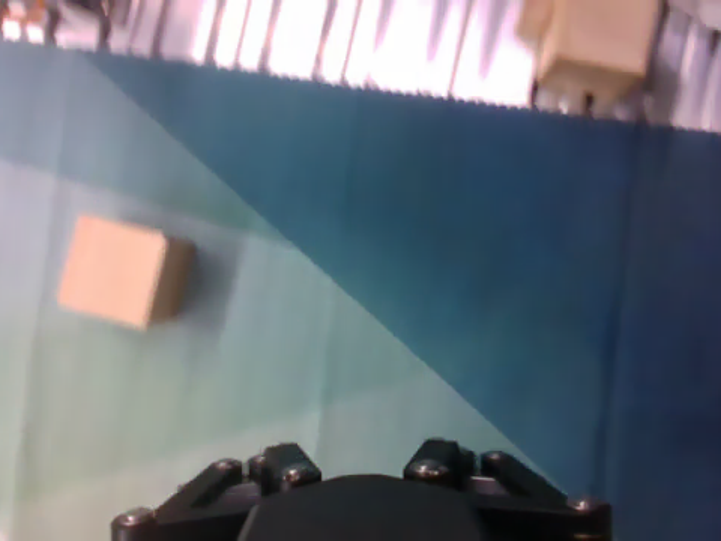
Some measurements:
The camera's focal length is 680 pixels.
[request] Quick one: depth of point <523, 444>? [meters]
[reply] 0.494
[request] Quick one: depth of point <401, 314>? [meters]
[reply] 0.498
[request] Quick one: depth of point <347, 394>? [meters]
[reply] 0.499
